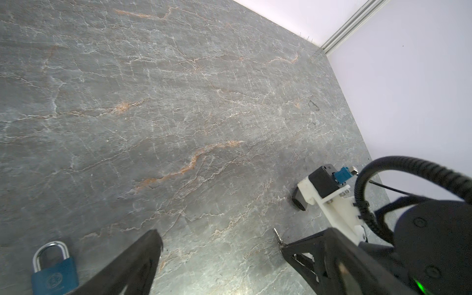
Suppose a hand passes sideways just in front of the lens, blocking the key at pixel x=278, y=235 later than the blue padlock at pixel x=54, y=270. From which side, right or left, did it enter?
Left.
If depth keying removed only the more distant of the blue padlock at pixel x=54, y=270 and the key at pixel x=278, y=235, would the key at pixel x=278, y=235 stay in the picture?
No.
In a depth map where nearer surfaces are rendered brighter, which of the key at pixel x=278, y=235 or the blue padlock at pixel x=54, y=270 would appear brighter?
The blue padlock.
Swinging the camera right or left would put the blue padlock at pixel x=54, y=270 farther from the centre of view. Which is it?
Right.
